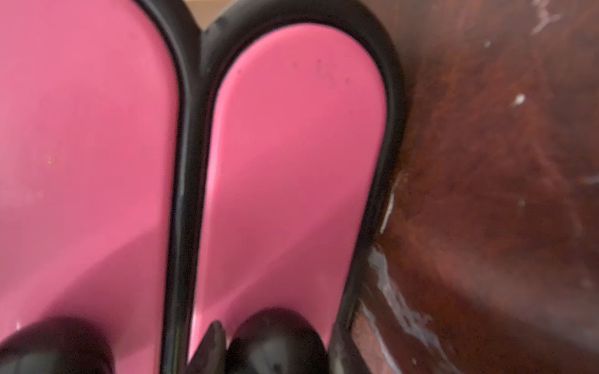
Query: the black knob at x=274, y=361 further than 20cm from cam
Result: no
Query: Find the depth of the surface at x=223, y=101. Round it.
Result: 7cm
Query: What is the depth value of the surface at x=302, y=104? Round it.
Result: 8cm
